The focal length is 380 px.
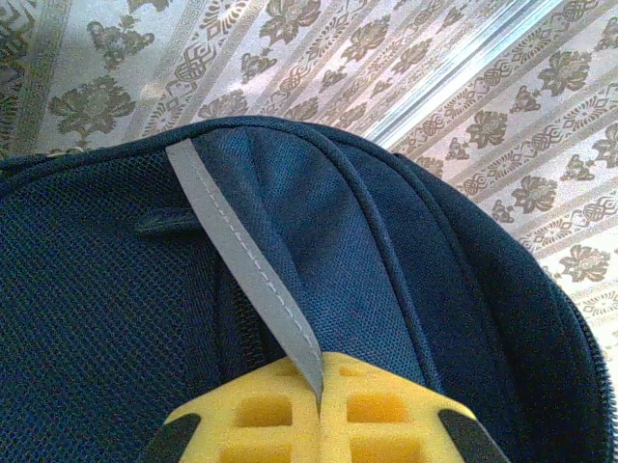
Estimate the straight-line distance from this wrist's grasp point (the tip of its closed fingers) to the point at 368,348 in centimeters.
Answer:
2.0

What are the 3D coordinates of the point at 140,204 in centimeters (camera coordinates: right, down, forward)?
(-5.3, -0.8, 11.5)

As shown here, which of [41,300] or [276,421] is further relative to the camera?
[41,300]

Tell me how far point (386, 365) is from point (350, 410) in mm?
43

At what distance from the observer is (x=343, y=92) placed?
54.5 cm

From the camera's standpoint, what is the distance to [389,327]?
115 millimetres

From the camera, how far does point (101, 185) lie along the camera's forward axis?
0.375ft

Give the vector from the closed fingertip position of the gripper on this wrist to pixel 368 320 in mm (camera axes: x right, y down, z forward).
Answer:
(15, -8, 18)

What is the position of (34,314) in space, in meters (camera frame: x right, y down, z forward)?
(-0.076, 0.023, 0.102)

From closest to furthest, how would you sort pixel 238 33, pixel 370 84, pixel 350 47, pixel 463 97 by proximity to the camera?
pixel 238 33 < pixel 350 47 < pixel 370 84 < pixel 463 97

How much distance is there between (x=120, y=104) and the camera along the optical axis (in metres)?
0.327

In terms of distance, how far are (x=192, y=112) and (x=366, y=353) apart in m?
0.359

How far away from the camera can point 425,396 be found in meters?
0.068

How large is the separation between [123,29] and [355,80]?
0.338 metres

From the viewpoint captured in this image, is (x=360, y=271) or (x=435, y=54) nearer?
(x=360, y=271)

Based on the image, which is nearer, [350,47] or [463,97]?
[350,47]

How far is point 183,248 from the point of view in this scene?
112mm

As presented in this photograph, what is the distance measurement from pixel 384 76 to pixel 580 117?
0.316m

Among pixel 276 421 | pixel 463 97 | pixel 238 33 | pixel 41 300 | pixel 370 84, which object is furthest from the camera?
pixel 463 97

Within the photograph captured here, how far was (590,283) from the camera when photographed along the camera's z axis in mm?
625

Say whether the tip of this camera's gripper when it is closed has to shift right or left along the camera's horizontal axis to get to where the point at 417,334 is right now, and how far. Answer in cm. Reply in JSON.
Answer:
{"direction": "right", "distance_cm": 3.2}

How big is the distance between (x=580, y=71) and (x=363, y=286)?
26.03 inches

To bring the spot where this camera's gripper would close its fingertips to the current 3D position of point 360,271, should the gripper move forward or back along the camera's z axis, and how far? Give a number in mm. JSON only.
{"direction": "forward", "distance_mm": 24}

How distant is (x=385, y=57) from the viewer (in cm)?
51.8

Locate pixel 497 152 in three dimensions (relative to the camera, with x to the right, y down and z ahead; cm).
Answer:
(33.1, -14.1, 66.6)

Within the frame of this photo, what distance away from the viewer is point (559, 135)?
0.607 m

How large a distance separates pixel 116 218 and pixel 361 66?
0.464 meters
